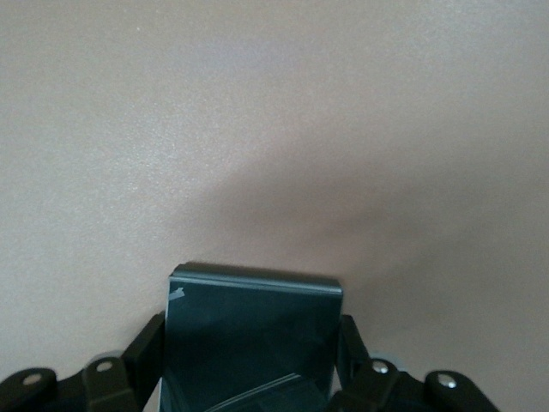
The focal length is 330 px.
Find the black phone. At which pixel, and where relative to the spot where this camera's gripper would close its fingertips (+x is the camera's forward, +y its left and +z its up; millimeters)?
(253, 343), offset (-26, -1, 3)

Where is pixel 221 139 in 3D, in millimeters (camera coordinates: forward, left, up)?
(148, 24, 30)

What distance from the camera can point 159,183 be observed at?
149 mm

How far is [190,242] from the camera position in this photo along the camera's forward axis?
15.1 centimetres

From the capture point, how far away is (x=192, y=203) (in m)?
0.15

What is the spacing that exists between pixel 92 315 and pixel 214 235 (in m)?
0.07

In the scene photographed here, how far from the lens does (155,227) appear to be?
15.0 centimetres

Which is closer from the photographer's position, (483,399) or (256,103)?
(483,399)

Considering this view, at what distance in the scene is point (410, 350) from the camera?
155 mm

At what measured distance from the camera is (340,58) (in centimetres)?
14.6

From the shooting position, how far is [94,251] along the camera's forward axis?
15.1cm

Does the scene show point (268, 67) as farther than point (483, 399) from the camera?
Yes

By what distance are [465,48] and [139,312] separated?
0.19 metres

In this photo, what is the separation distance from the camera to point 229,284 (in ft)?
0.45

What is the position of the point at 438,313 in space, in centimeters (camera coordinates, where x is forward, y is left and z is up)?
(15.4, -7.6, -5.0)

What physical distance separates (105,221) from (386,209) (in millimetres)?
127

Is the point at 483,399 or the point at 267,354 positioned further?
the point at 267,354

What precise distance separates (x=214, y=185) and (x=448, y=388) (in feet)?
0.37
